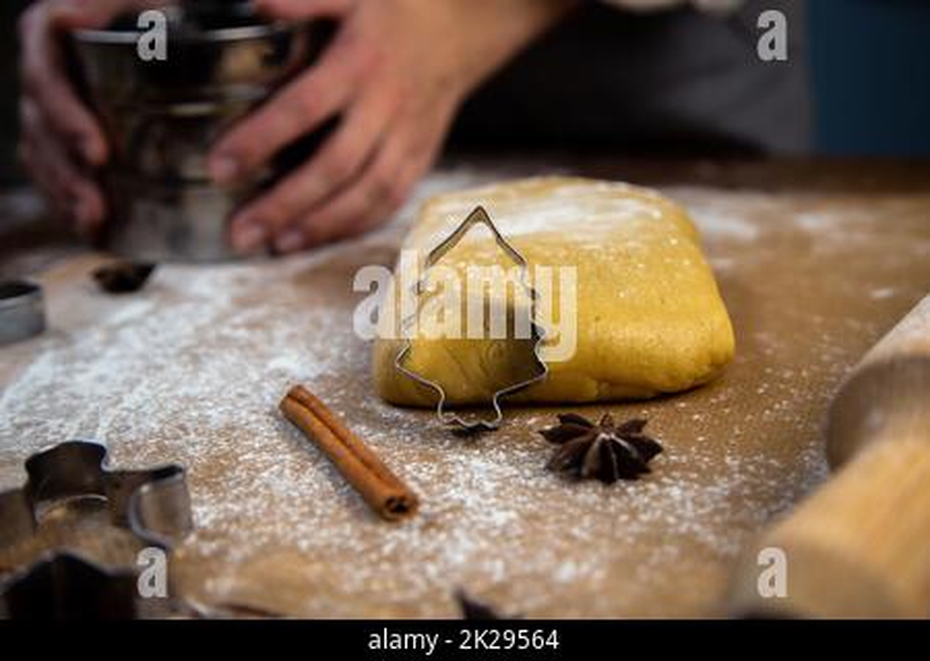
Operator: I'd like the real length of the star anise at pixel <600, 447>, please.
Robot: about 36 mm
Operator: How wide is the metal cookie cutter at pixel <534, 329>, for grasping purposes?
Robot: about 47 mm
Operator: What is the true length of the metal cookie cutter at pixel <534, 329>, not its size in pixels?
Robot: about 73 mm
